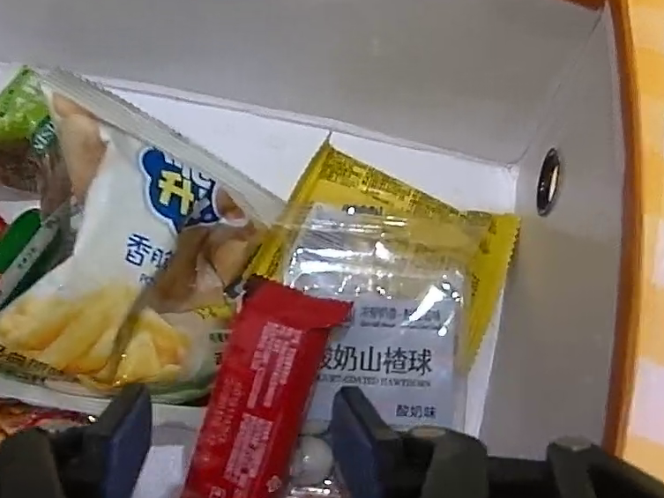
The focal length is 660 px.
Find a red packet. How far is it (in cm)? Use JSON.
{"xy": [246, 440], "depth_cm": 18.0}
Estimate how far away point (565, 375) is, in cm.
14.8
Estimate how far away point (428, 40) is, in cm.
18.6
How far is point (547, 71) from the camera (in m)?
0.179
